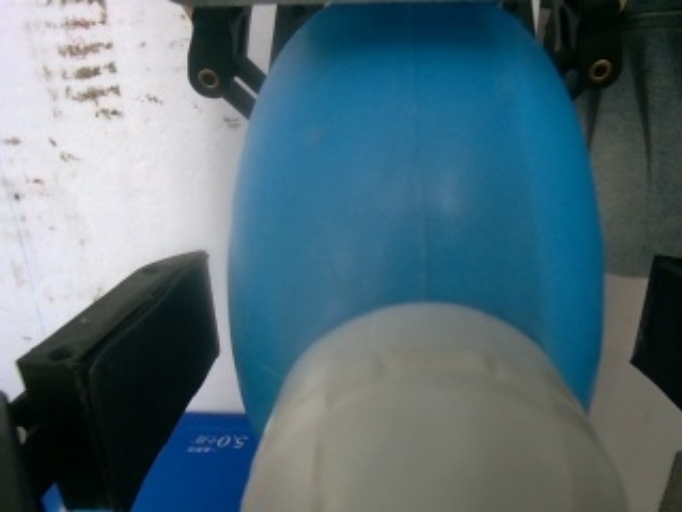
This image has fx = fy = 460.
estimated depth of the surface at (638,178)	34.3 cm
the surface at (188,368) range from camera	8.8 cm
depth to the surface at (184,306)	8.7 cm
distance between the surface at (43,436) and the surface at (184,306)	2.9 cm
